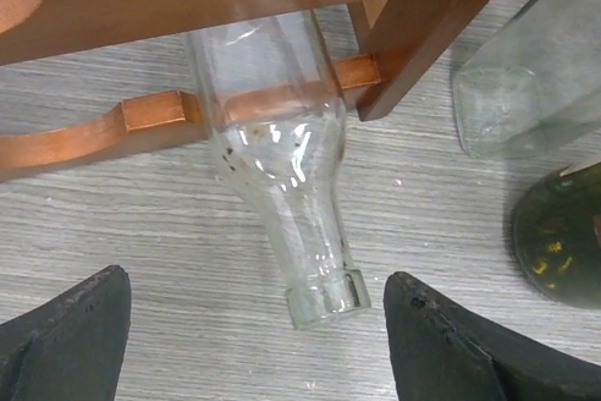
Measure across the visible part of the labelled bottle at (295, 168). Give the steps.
Real size: about 4.4 cm
Opposite edges: (229, 184), (341, 158)
Size in the image = sqrt((341 - 229)^2 + (184 - 158)^2) = 115 px
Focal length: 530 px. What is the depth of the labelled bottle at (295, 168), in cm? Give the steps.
Depth = focal length * real size / size in the image = 530 * 4.4 / 115 = 20.3 cm
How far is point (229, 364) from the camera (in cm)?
25.9
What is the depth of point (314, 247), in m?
0.195
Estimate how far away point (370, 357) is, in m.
0.265
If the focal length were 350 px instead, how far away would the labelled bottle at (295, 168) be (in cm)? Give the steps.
Depth = focal length * real size / size in the image = 350 * 4.4 / 115 = 13.4 cm
